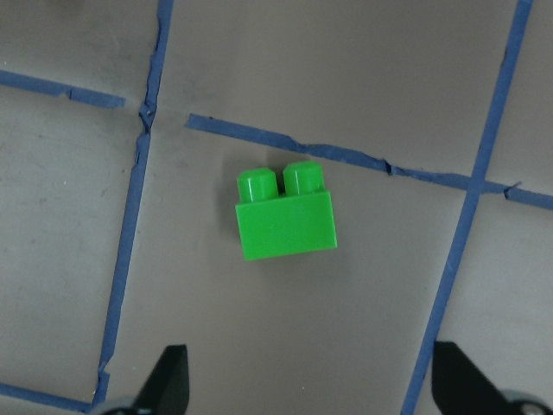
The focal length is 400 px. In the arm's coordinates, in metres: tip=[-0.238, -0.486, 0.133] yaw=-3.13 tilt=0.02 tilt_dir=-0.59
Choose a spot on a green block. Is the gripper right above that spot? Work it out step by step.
Green block: at (292, 222)
Spot straight below the gripper: (298, 266)
Error right in the picture: about -0.004 m
Error up in the picture: about 0.038 m
Picture right, in the arm's axes = (cos(yaw), sin(yaw)) = (cos(-3.13), sin(-3.13)) = (-1.000, -0.012)
Picture up, in the arm's axes = (-sin(yaw), cos(yaw)) = (0.012, -1.000)
Move = error right * picture right + error up * picture up = -0.004 * (-1.000, -0.012) + 0.038 * (0.012, -1.000) = (0.004, -0.038) m
Target = tip + move = (-0.238, -0.486) + (0.004, -0.038) = (-0.234, -0.524) m
Length of the move = sqrt(0.004^2 + (-0.038)^2) = 0.038 m
Lined up (within 0.02 m)? 0.038 >= 0.02, so no
